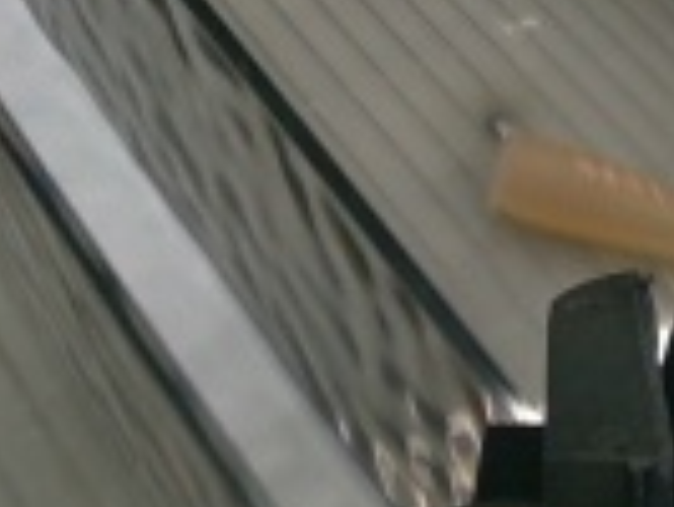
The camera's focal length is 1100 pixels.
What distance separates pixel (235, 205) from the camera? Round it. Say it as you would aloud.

twenty centimetres

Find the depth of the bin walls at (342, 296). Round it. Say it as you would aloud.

seventeen centimetres

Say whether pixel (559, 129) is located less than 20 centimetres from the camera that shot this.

no

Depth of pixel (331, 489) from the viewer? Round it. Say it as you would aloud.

twenty-one centimetres

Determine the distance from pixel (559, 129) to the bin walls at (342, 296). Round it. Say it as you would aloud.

eleven centimetres

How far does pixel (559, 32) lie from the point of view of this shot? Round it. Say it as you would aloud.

twenty-eight centimetres

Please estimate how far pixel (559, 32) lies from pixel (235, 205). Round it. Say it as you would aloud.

twelve centimetres

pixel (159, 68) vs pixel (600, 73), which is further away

pixel (600, 73)

